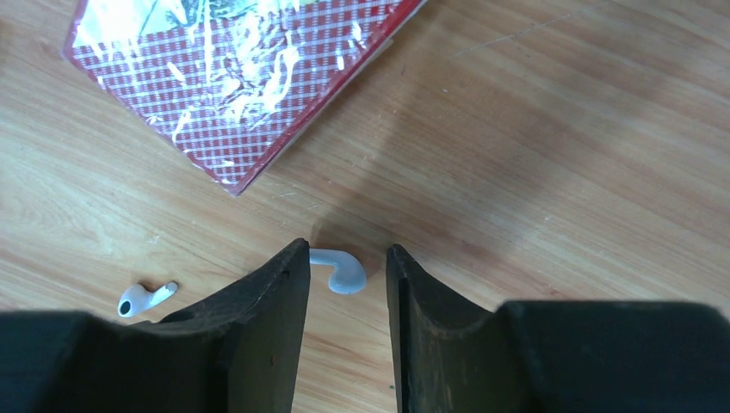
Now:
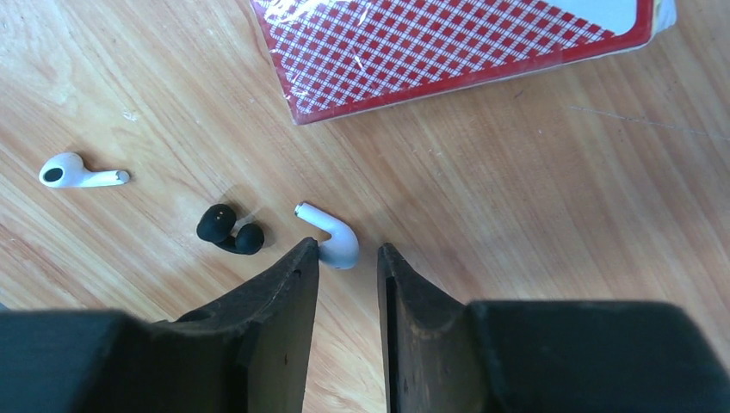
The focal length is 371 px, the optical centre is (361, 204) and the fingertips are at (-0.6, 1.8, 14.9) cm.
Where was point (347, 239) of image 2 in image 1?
[349, 264]
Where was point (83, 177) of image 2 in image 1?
[148, 299]
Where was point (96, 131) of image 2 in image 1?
[140, 261]
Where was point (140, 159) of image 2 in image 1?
[176, 268]
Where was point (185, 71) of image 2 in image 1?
[163, 191]
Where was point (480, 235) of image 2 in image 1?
[460, 207]
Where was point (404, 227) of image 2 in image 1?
[390, 231]
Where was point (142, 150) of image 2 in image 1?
[173, 261]
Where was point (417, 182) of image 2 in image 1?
[374, 188]
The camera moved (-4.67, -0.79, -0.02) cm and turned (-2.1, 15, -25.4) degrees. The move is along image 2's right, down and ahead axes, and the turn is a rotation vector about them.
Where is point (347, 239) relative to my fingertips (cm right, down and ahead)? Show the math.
Match in image 1: (349, 264)
Lens distortion: small
With the camera's turn undone = (349, 264) rotated by (2.1, -15, 25.4) degrees = (229, 220)
Shift in x = 229 − 347 = -118 px
Pixels from centre = 229 − 361 = -132 px
Depth = (focal length × move right − pixels from centre × move ahead) / shift = (371 × (-4.67) − (-132) × (-0.02)) / (-118) = (-1732.57 − 2.64) / (-118) = -1735.21 / (-118) = 14.7 cm
Right of the camera = (x − centre x) × depth / focal length = (347 − 361) × 14.7 / 371 = -0.6 cm
Down from the camera = (y − centre y) × depth / focal length = (239 − 204) × 14.7 / 371 = 1.4 cm
Offset = (right, down, depth) − fingertips = (-0.6, 1.4, 14.7) − (-0.6, 1.8, 14.9) = (0.0, -0.4, -0.2) cm
Would the fingertips close on that exact spot? yes
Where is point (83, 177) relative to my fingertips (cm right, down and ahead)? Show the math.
Match in image 1: (148, 299)
Lens distortion: small
With the camera's turn undone = (148, 299) rotated by (2.1, -15, 25.4) degrees = (-28, 158)
Shift in x = -28 − 83 = -111 px
Pixels from centre = -28 − 361 = -389 px
Depth = (focal length × move right − pixels from centre × move ahead) / shift = (371 × (-4.67) − (-389) × (-0.02)) / (-111) = (-1732.57 − 7.78) / (-111) = -1740.35 / (-111) = 15.7 cm
Right of the camera = (x − centre x) × depth / focal length = (83 − 361) × 15.7 / 371 = -11.8 cm
Down from the camera = (y − centre y) × depth / focal length = (177 − 204) × 15.7 / 371 = -1.1 cm
Offset = (right, down, depth) − fingertips = (-11.8, -1.1, 15.7) − (-0.6, 1.8, 14.9) = (-11.2, -2.9, 0.8) cm
Would the fingertips close on that exact spot? no
